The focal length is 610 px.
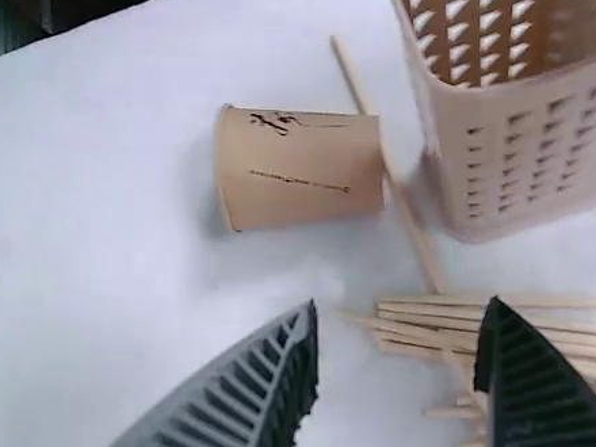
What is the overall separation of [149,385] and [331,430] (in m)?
0.101

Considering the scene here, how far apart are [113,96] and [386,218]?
0.621 feet

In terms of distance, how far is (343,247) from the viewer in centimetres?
33.3

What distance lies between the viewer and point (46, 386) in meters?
0.351

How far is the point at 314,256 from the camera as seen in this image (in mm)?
335

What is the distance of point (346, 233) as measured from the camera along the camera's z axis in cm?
33.4

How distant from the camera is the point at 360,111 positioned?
356 millimetres

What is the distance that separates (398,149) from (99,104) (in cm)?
18.9

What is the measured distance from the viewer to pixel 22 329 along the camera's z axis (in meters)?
0.363

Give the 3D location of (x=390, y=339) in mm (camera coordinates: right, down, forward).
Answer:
(47, 59, 314)

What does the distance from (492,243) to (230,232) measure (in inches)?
5.62

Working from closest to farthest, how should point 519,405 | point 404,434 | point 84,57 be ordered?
point 519,405 → point 404,434 → point 84,57

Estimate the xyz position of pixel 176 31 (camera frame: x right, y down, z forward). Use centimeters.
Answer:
(-7.7, -12.1, 39.2)

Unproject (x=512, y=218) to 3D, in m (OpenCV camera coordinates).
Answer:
(0.111, -0.002, 0.312)

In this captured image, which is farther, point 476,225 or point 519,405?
point 476,225

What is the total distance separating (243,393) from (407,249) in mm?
229

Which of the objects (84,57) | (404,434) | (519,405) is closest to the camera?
(519,405)

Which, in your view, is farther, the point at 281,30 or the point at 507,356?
the point at 281,30

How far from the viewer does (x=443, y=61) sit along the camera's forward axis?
283 millimetres

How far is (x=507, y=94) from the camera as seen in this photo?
0.632 ft

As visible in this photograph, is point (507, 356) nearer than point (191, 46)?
Yes

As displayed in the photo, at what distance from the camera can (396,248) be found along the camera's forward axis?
326 mm

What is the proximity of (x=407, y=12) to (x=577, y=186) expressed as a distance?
130 mm
